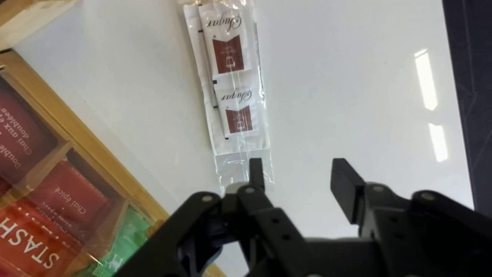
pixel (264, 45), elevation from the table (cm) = 0.0
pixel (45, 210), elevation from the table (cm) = 7.0
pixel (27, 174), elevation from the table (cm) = 6.5
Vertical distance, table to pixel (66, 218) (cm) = 6.5
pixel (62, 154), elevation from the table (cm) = 3.6
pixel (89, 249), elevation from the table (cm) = 7.5
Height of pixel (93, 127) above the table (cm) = 0.0
